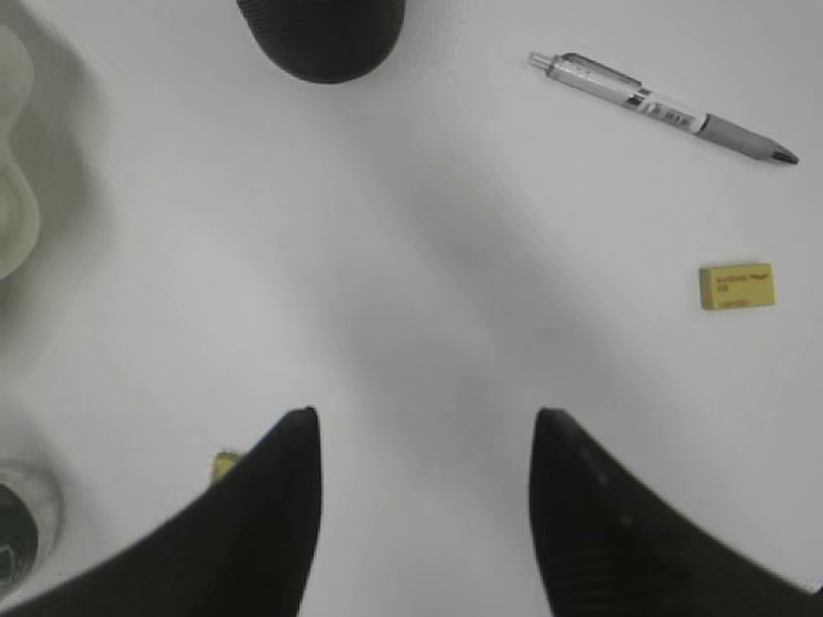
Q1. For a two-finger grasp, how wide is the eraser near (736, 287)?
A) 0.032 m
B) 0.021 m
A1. B) 0.021 m

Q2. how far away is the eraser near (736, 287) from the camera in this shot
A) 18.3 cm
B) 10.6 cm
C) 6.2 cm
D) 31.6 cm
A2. D) 31.6 cm

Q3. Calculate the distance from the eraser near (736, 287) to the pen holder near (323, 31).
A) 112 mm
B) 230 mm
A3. B) 230 mm

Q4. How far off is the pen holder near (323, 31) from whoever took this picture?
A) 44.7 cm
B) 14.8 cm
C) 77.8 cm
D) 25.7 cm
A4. D) 25.7 cm

